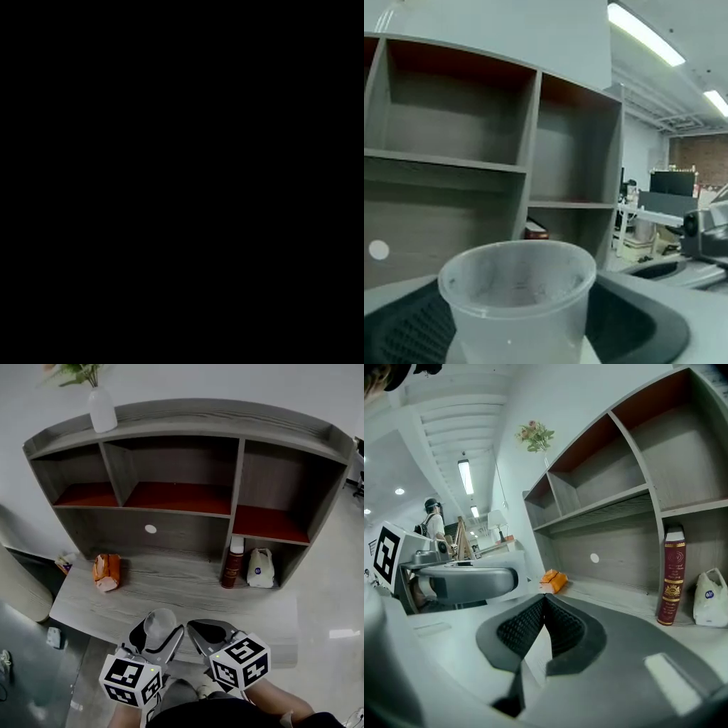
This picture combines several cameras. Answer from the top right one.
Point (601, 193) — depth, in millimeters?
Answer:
The estimated depth of point (601, 193) from the camera is 545 mm.
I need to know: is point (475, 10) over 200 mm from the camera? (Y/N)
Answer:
Y.
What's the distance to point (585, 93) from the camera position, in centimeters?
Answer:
The camera sees point (585, 93) at a depth of 47.2 cm.
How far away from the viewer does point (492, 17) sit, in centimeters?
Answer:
The distance between the lens and point (492, 17) is 44.0 cm.
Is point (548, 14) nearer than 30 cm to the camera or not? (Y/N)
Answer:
N.
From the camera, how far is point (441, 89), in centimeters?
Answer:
The estimated depth of point (441, 89) from the camera is 39.7 cm.
